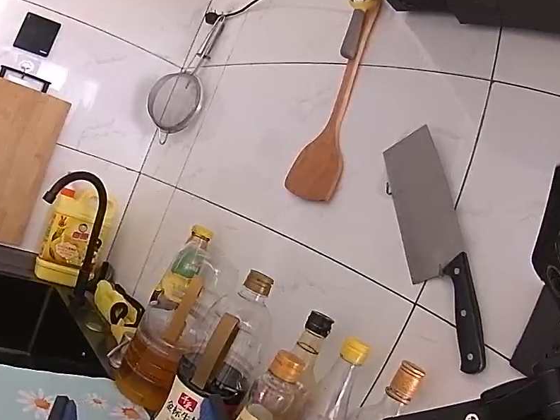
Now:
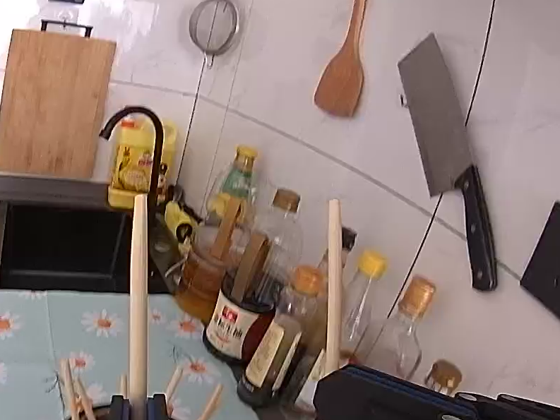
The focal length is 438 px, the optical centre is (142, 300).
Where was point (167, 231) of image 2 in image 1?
[97, 311]
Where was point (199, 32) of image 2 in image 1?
[156, 106]
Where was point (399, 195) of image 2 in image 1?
[376, 282]
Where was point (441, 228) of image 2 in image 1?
[424, 314]
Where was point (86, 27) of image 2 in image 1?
[44, 82]
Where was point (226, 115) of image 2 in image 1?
[173, 194]
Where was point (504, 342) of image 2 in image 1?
out of view
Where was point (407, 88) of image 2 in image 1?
[392, 176]
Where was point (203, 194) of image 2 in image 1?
[138, 276]
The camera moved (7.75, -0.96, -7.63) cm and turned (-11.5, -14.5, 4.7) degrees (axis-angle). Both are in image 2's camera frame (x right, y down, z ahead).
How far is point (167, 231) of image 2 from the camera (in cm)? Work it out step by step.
In image 1: (97, 311)
Lens distortion: small
With the camera's turn undone = (97, 311) rotated by (11.5, 14.5, -4.7) degrees = (206, 221)
Disparity in x = 206 - 167 = 39 px
Pixels from centre = 206 - 142 = 64 px
Depth = (focal length × move right - pixels from centre × move ahead) / disparity = (438 × 7.75 - 64 × (-7.63)) / 39 = (3394.5 - (-488.32)) / 39 = 3882.82 / 39 = 99.6 cm
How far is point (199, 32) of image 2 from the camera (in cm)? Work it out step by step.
In image 1: (156, 106)
Lens distortion: too large to triangulate
Depth ≈ 86.9 cm
